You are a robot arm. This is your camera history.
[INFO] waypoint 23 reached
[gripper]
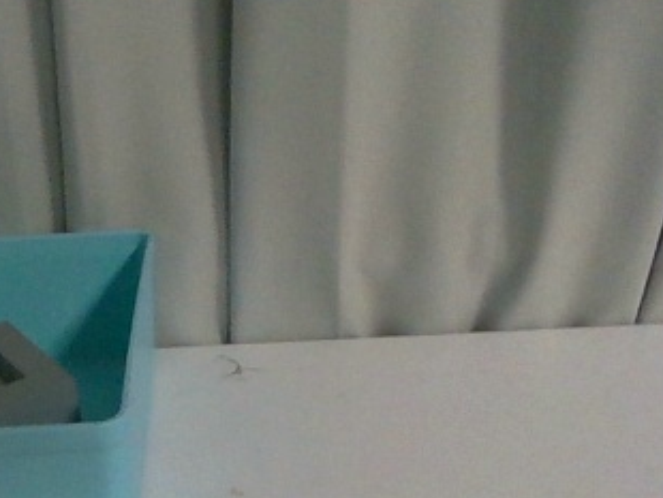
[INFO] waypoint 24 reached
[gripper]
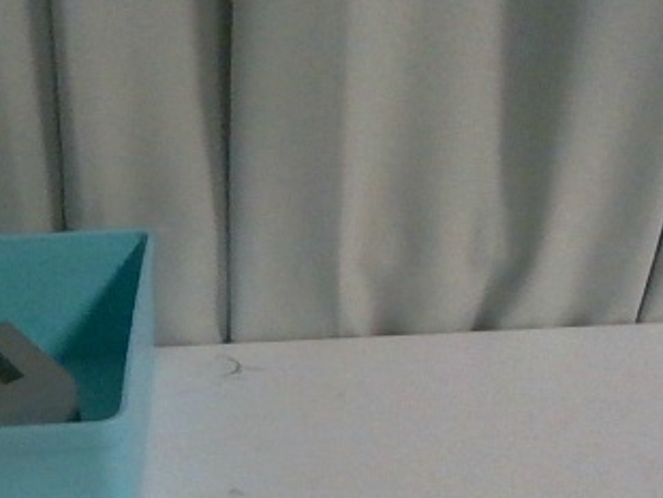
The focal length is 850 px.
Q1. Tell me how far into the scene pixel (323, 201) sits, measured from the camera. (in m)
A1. 0.594 metres

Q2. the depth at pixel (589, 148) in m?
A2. 0.613 metres

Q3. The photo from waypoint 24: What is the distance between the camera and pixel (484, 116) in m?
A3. 0.602 metres

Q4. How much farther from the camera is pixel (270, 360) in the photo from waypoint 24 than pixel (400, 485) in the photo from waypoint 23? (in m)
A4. 0.123 metres

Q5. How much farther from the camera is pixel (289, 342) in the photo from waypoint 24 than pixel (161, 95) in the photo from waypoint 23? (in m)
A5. 0.093 metres

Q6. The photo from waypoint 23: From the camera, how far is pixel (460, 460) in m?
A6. 0.529 metres

